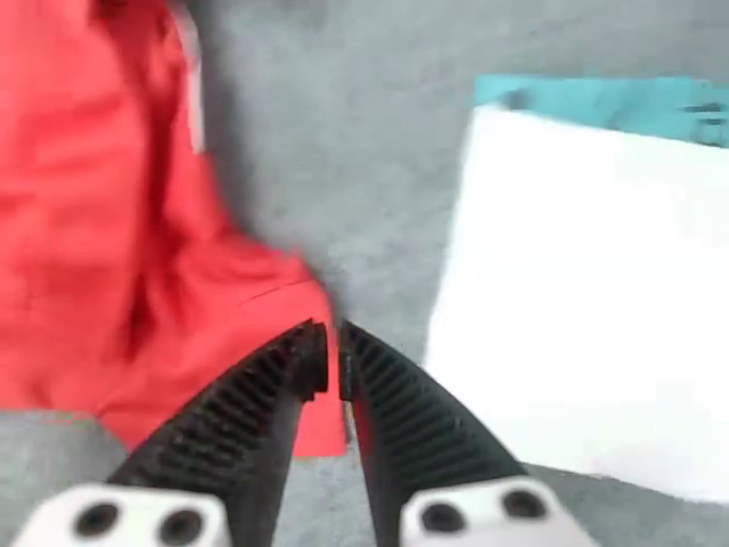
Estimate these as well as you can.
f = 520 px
camera to point (x=492, y=226) distance pls
(Unit: millimeters) No need to be exact. Answer: About 215 mm.
How much distance separates the camera from point (x=347, y=497), in millimeters? No need to be exact. Answer: About 274 mm.
Point (x=76, y=504) or point (x=215, y=163), farther from camera? Answer: Point (x=215, y=163).
What is the distance between the camera and point (x=562, y=517), in millimeters? No need to be exact. Answer: About 74 mm.
What's the distance from my viewpoint to point (x=122, y=193), in millimeters? No need to be exact. Answer: About 211 mm.
Estimate how far from the lens point (x=541, y=359) is. (Unit: millimeters) No need to be exact. Answer: About 223 mm.
